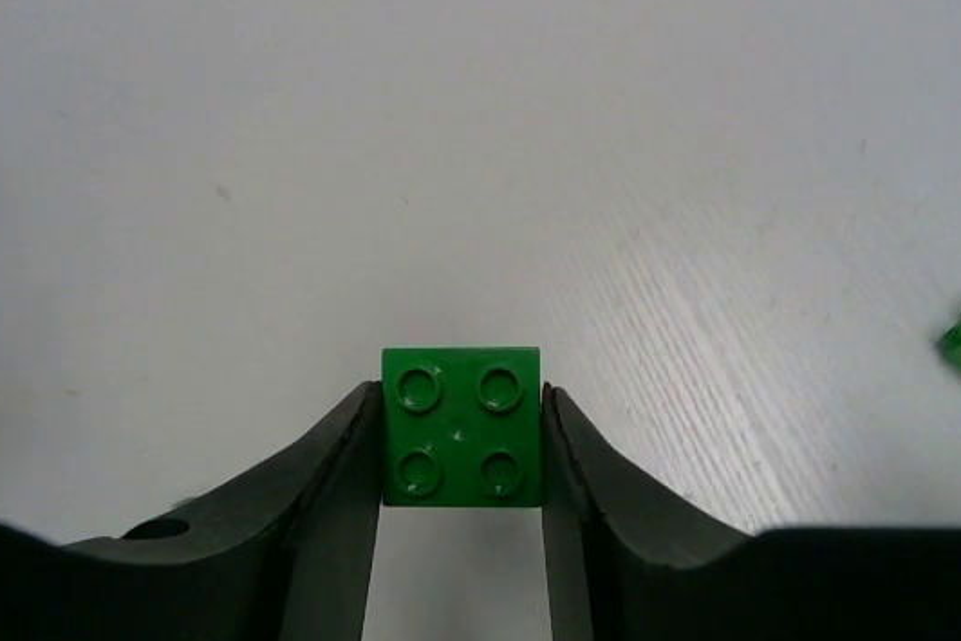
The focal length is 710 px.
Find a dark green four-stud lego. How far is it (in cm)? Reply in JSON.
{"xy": [461, 427], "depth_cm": 13.5}
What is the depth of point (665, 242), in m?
0.330
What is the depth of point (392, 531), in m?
0.325
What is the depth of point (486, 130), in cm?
35.8
